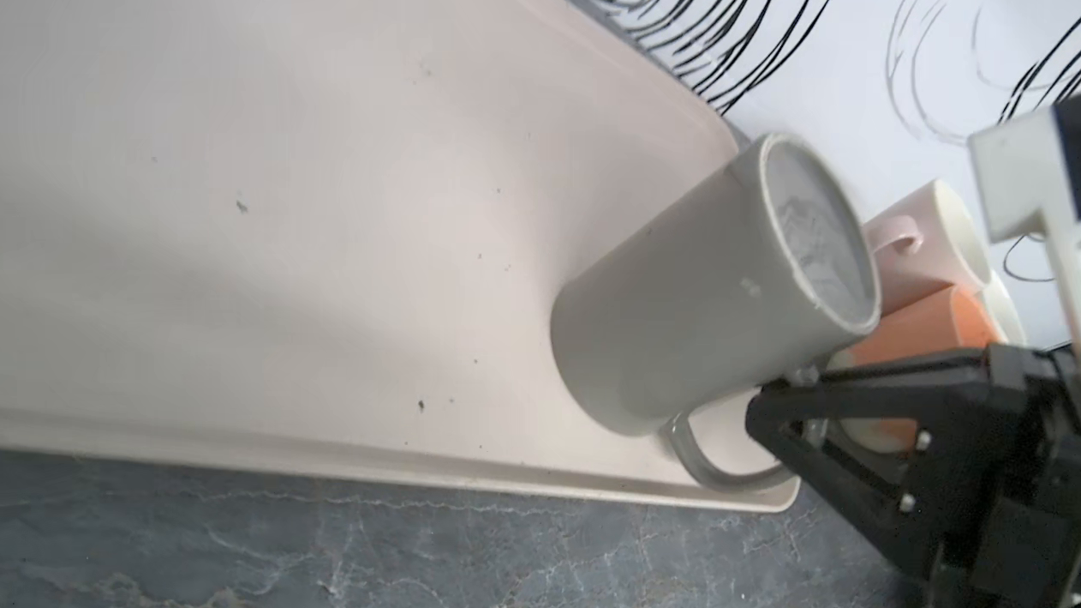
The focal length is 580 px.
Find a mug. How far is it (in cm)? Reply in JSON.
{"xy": [737, 289], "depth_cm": 19.6}
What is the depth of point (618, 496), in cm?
24.3
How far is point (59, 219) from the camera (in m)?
0.158
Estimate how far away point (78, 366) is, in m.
0.150
